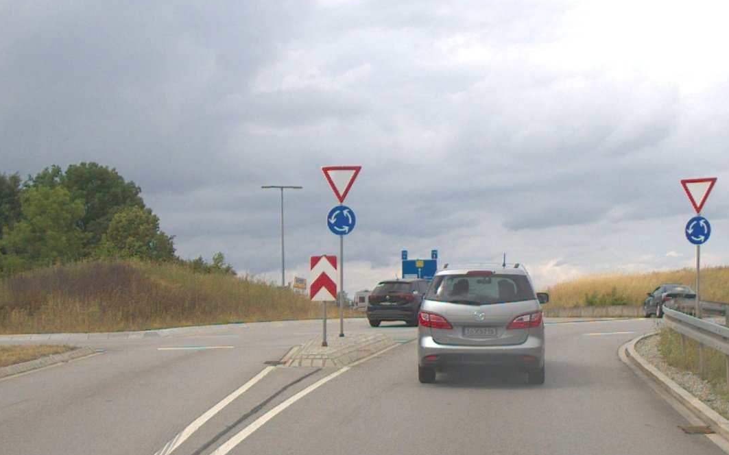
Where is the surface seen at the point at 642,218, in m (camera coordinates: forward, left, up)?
(23.51, -5.92, 0.17)

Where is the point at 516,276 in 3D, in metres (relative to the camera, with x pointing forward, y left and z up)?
(14.56, -2.01, -0.62)

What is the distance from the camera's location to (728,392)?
13.8 m

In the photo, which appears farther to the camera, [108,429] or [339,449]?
[108,429]

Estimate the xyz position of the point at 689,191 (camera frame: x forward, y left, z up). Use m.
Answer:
(23.52, -6.92, 0.72)

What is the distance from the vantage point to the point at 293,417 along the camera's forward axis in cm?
1200

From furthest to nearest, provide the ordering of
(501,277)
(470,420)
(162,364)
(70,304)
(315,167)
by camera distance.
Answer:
(70,304) > (315,167) > (162,364) > (501,277) > (470,420)

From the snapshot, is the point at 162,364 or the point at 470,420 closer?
the point at 470,420

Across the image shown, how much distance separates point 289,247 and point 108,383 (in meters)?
4.81

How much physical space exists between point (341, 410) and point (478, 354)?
7.77 feet

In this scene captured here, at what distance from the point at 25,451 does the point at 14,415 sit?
2.74 m

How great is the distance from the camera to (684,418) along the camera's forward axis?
1174cm

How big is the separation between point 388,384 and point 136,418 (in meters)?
4.53

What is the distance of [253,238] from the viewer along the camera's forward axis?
1954 centimetres

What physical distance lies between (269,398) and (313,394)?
2.38 ft

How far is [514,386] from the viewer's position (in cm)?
1510

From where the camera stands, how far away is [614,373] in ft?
55.3

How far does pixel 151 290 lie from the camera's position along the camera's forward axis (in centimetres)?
4278

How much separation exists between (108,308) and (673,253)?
22044 millimetres

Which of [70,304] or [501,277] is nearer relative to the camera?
[501,277]

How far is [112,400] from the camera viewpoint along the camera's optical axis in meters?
13.5

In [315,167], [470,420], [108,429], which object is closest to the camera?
[108,429]

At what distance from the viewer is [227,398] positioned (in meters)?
13.8
